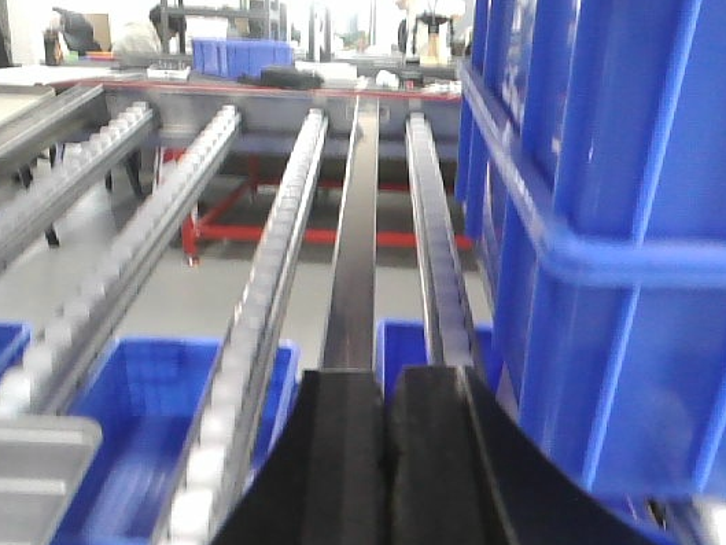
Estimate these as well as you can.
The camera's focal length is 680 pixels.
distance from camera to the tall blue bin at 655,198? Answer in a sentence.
The depth of the tall blue bin at 655,198 is 0.316 m.
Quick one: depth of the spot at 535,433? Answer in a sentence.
Measured from the camera, the spot at 535,433 is 0.401 m away.
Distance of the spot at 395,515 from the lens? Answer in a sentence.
Seen from the camera, the spot at 395,515 lies at a depth of 0.082 m.
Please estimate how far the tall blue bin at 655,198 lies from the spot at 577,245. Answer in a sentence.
The 3D distance between the tall blue bin at 655,198 and the spot at 577,245 comes to 0.042 m.
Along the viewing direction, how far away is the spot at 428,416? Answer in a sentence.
Relative to the camera, the spot at 428,416 sits at a depth of 0.101 m.
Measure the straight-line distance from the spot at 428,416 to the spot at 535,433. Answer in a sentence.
The 3D distance between the spot at 428,416 and the spot at 535,433 comes to 0.322 m.
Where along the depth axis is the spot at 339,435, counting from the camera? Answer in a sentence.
In camera coordinates, the spot at 339,435 has a depth of 0.097 m.
